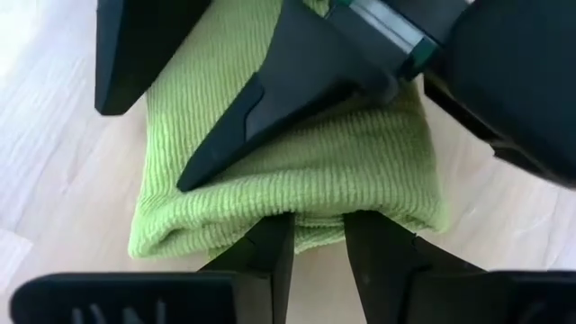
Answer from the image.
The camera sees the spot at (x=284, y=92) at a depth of 78 millimeters.
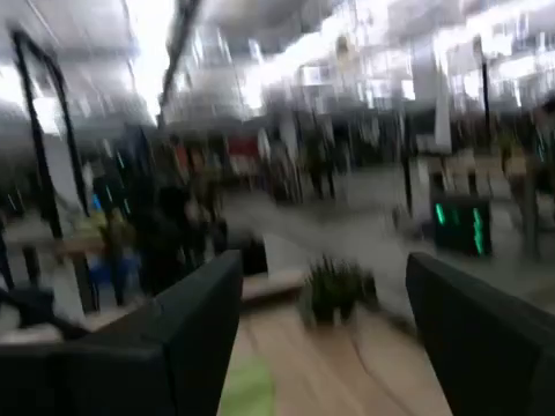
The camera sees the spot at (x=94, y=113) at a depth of 4126 millimeters.
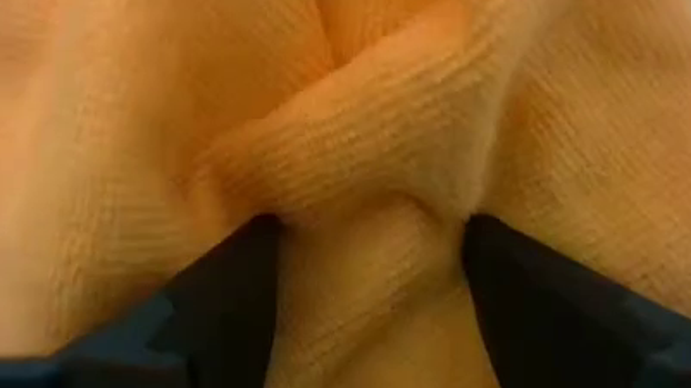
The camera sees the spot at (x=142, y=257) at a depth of 98 millimeters.
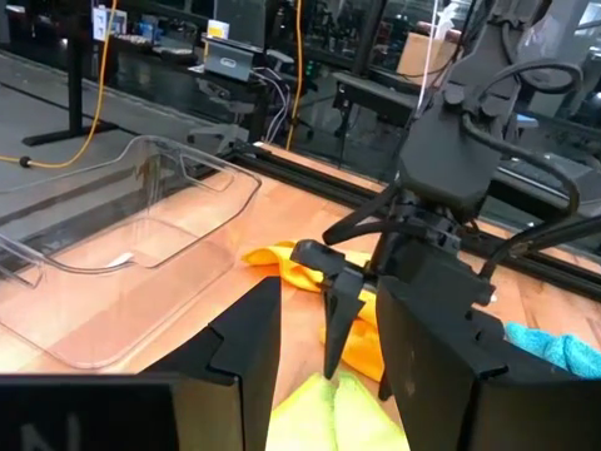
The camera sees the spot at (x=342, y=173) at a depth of 896 millimeters.
